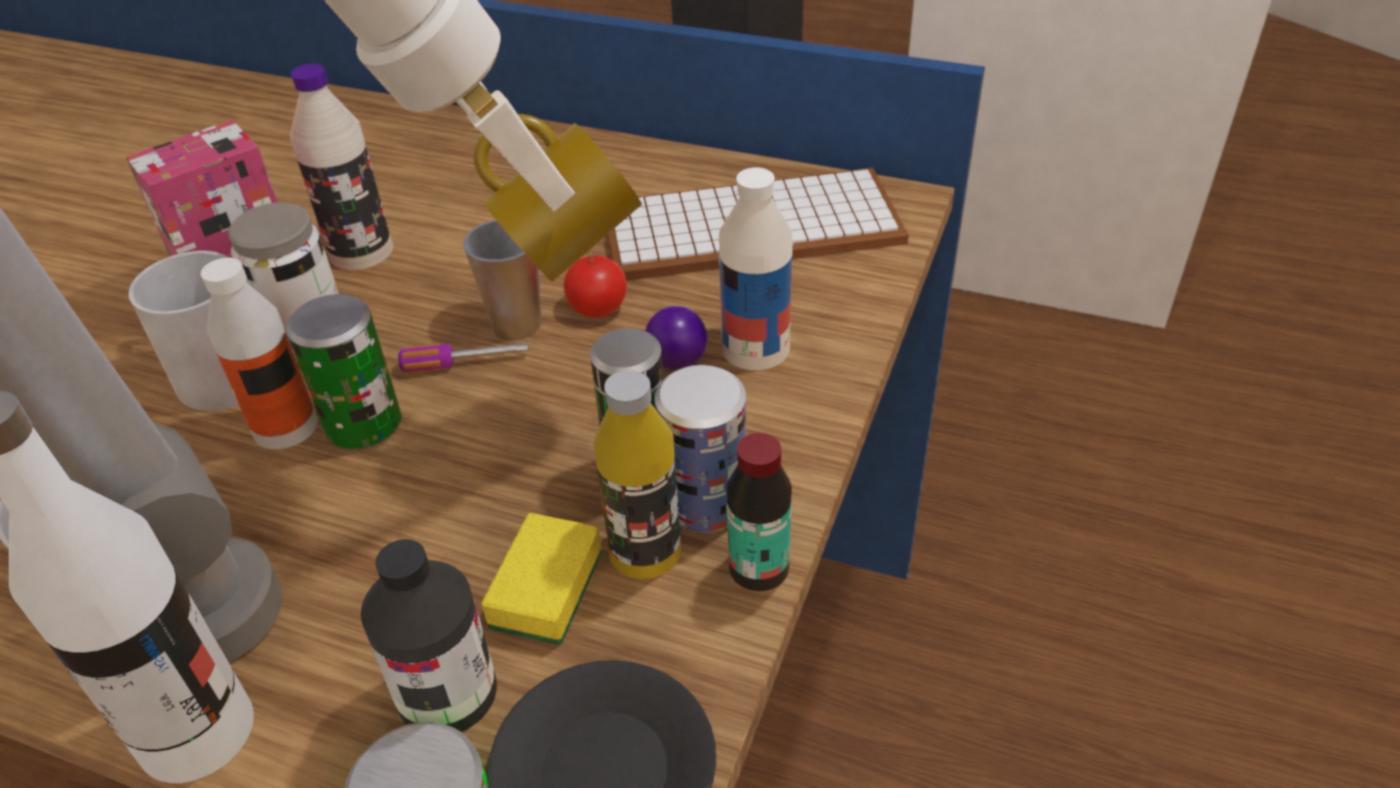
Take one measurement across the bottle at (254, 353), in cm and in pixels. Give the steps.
True size ≈ 5.5 cm
Endpoints: (222, 367), (287, 339)
Size in pixels = sqrt((287 - 222)^2 + (367 - 339)^2) = 71 px
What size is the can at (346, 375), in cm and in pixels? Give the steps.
True size ≈ 13.2 cm
Endpoints: (320, 297), (370, 446)
Size in pixels = sqrt((370 - 320)^2 + (446 - 297)^2) = 157 px
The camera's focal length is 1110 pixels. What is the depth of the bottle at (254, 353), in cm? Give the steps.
Depth = focal length * true size / size in pixels = 1110 * 5.5 / 71 = 86.0 cm
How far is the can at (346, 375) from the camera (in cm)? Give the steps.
Depth = focal length * true size / size in pixels = 1110 * 13.2 / 157 = 93.3 cm
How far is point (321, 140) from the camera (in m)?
1.035
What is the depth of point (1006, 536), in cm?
174.4
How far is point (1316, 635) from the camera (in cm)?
159.2
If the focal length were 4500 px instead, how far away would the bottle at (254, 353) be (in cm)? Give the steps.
Depth = focal length * true size / size in pixels = 4500 * 5.5 / 71 = 348.6 cm
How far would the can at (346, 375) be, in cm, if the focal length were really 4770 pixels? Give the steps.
Depth = focal length * true size / size in pixels = 4770 * 13.2 / 157 = 401.0 cm
